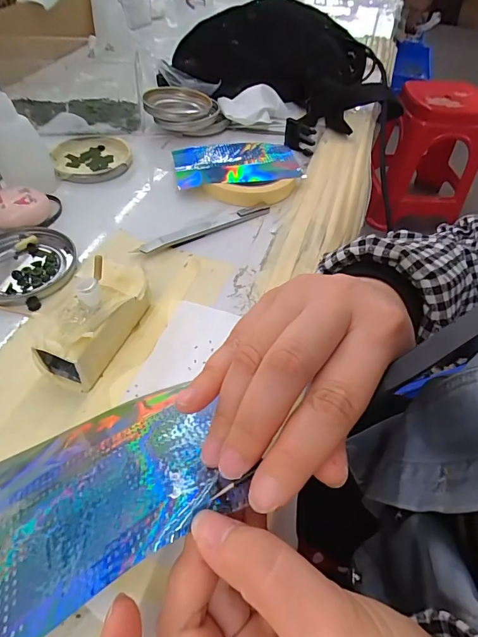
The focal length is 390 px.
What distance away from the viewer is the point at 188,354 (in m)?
0.256

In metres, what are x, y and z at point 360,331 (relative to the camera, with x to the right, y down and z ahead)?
(0.046, 0.005, 0.147)

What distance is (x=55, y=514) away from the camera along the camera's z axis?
16.5 cm

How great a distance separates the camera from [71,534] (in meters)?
0.155

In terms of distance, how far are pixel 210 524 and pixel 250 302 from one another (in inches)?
6.84

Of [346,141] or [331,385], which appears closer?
[331,385]

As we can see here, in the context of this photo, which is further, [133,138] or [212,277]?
[133,138]

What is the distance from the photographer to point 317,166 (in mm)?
410

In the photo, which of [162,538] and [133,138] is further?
[133,138]

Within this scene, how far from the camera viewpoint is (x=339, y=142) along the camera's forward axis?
1.505 ft

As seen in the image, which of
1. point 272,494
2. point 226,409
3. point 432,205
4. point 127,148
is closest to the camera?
point 272,494

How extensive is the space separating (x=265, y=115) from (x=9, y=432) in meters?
0.424

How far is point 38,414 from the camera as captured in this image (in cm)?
22.3

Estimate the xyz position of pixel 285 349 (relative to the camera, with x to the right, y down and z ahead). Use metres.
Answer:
(0.016, 0.011, 0.136)

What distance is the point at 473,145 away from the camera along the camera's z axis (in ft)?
4.742

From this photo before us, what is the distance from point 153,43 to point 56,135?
1.789 ft

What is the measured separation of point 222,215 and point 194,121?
0.157 metres

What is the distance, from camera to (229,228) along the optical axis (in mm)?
344

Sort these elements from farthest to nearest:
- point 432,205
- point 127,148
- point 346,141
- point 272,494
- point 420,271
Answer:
point 432,205 → point 346,141 → point 127,148 → point 420,271 → point 272,494

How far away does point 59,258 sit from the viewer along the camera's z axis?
0.309m

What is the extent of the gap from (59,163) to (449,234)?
387 millimetres

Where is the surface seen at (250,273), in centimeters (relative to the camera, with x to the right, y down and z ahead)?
(0.9, -3.6, 31.0)

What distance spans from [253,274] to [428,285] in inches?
5.20
